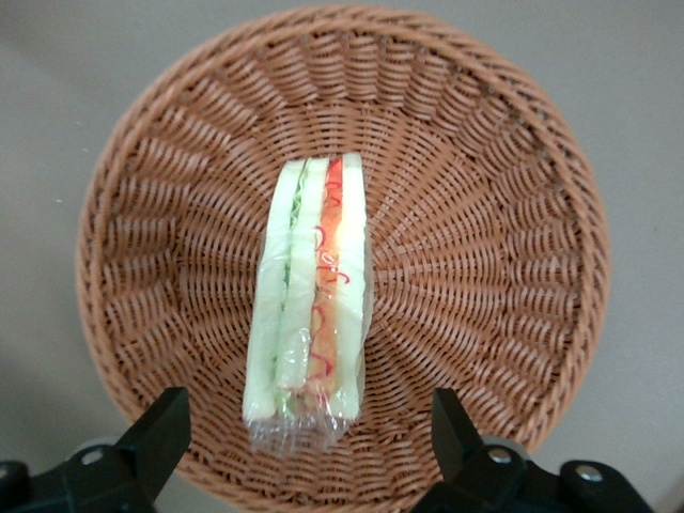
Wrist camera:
Would rotating the camera to the left push the basket at x=480, y=214 further from the centre of view?
yes
Is less or more of the basket at x=480, y=214 found on the photo's left half than on its right half?
less
